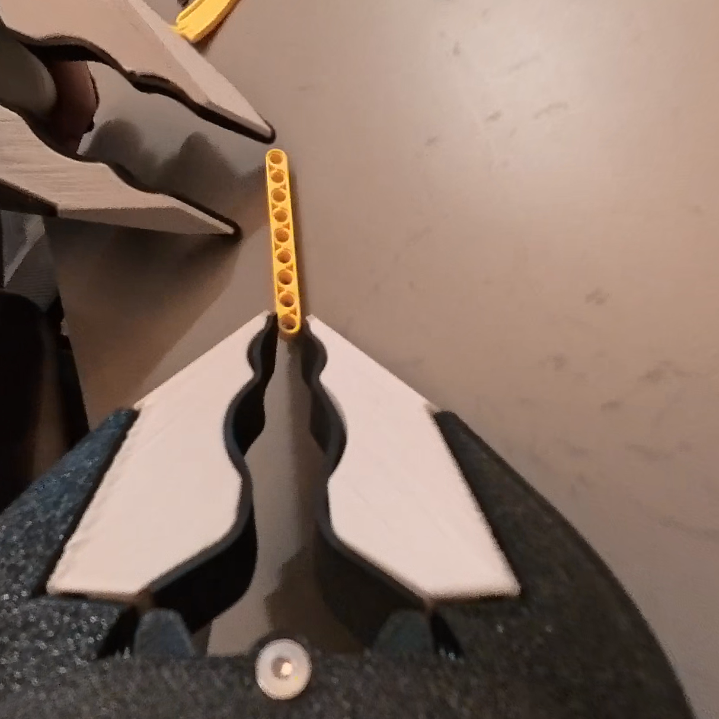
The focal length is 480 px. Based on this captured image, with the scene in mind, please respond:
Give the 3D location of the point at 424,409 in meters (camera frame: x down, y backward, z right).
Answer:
(0.010, -0.099, 0.012)

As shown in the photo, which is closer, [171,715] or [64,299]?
[171,715]

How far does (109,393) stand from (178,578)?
17.0 cm

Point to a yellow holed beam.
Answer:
(282, 235)

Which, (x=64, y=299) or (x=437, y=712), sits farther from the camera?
(x=64, y=299)

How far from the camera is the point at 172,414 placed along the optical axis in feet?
0.294

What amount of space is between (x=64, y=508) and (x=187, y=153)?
0.189 m

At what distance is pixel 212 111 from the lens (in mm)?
162

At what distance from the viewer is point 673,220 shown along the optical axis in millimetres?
117

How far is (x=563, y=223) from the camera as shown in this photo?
0.128 meters

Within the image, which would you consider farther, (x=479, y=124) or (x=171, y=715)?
(x=479, y=124)

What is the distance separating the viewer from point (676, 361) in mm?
111

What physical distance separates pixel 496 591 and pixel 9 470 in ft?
0.679

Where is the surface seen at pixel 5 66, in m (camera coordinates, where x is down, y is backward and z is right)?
(-0.110, -0.163, -0.134)

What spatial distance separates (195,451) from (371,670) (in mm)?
46

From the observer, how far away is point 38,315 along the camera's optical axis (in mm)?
256

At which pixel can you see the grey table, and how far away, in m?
[587, 227], 0.125 m

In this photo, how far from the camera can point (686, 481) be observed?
0.105 meters

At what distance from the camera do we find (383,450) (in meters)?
0.088
